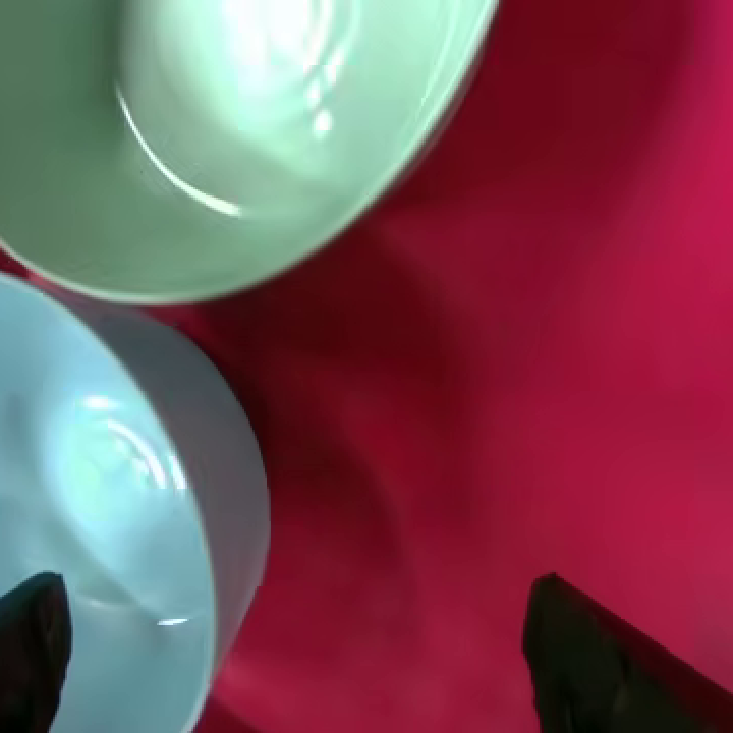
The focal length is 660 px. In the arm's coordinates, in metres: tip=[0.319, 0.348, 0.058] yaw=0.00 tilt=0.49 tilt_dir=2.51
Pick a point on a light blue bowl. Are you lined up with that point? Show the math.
Light blue bowl: at (1, 489)
Going straight down, the gripper lands at: (399, 487)
Error right in the picture: about -0.110 m
Error up in the picture: about -0.013 m
Picture right, in the arm's axes = (cos(yaw), sin(yaw)) = (cos(0.00), sin(0.00)) = (1.000, 0.000)
Picture up, in the arm's axes = (-sin(yaw), cos(yaw)) = (0.000, 1.000)
Move = error right * picture right + error up * picture up = -0.110 * (1.000, 0.000) + (-0.013) * (0.000, 1.000) = (-0.110, -0.013) m
Goal = tip + move = (0.319, 0.348) + (-0.110, -0.013) = (0.209, 0.335) m
Length of the move = sqrt((-0.110)^2 + (-0.013)^2) = 0.111 m
Lined up (within 0.02 m)? 0.111 >= 0.02, so no
